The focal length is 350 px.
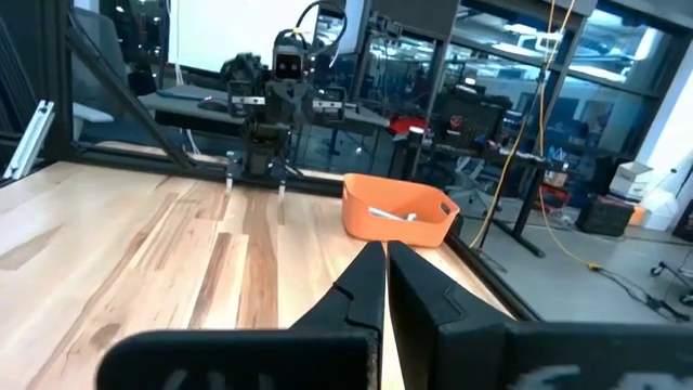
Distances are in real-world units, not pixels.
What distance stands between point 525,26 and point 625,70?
1618 millimetres

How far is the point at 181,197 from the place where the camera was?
24.17 inches

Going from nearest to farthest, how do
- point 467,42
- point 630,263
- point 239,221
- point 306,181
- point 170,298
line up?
point 170,298, point 239,221, point 306,181, point 630,263, point 467,42

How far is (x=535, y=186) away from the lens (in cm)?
319.0

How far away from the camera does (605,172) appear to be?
15.618ft

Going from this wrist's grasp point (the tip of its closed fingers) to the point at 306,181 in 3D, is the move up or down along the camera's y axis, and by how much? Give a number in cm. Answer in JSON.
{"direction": "up", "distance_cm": 5.0}

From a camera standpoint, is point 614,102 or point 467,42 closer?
point 467,42

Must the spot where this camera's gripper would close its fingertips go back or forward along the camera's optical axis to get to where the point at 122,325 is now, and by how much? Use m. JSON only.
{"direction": "forward", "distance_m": 0.214}

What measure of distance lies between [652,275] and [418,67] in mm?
2935

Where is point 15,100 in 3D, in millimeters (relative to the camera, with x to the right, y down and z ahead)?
(-2134, -602, 2204)

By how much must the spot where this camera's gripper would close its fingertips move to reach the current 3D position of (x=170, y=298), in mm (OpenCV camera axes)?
(-205, 91, 262)

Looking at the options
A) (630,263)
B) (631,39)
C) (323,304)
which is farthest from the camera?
(631,39)

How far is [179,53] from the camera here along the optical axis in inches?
98.72

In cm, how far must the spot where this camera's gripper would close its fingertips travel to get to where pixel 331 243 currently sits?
46.8

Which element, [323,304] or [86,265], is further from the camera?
[86,265]

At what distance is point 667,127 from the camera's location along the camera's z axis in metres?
4.351

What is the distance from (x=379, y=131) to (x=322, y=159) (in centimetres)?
294.0

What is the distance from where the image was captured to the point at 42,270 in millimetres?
368

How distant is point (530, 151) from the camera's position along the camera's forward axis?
2.938 m

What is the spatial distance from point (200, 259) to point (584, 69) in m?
5.127

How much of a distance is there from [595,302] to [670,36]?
3.933 metres

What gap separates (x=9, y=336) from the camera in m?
0.288

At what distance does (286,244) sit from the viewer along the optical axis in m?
0.538

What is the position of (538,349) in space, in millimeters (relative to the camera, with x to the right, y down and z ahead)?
(19, 16, 35)

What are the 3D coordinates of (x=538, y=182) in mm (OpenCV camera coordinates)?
(1678, -117, 3165)

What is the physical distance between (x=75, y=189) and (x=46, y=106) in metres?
0.175
